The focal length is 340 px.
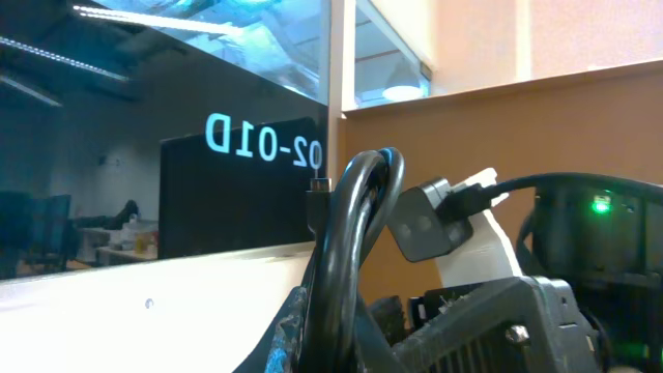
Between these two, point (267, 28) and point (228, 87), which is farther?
point (267, 28)

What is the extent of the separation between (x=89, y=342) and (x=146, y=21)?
54.8 cm

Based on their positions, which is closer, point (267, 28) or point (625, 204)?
point (625, 204)

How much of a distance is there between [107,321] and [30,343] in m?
0.09

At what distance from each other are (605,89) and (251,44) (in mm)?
773

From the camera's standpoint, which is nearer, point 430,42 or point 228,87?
point 228,87

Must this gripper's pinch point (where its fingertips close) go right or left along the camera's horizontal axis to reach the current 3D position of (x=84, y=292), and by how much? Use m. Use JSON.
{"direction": "left", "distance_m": 0.364}

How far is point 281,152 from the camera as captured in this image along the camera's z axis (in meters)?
0.91

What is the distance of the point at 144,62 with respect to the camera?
23.99 inches

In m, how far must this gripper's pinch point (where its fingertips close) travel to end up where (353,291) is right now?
0.02

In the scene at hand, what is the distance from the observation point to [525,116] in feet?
2.44

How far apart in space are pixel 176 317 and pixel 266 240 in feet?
0.98

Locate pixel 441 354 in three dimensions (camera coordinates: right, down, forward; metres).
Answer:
(0.040, 0.061, 0.122)

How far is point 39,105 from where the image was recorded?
485mm

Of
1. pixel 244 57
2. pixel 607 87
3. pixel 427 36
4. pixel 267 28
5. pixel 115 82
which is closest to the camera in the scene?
pixel 115 82

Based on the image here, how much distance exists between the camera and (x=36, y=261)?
0.48m

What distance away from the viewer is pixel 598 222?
19.5 centimetres

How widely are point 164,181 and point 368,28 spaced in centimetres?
115.2

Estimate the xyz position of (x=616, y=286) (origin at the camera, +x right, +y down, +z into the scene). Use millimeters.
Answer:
(164, 57, 191)

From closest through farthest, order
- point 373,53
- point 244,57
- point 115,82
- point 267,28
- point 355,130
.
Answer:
point 115,82
point 244,57
point 267,28
point 355,130
point 373,53

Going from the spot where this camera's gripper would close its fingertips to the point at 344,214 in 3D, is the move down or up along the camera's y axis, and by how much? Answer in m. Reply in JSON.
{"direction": "up", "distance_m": 0.027}

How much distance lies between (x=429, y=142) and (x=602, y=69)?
378 mm

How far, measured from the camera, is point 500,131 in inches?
30.58

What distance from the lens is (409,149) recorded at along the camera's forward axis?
3.021 ft

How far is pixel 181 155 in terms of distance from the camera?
0.67 meters

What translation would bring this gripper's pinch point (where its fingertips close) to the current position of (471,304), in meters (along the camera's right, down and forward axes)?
(0.056, 0.012, 0.036)

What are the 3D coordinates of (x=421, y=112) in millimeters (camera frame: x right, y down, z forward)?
(238, -200, 899)
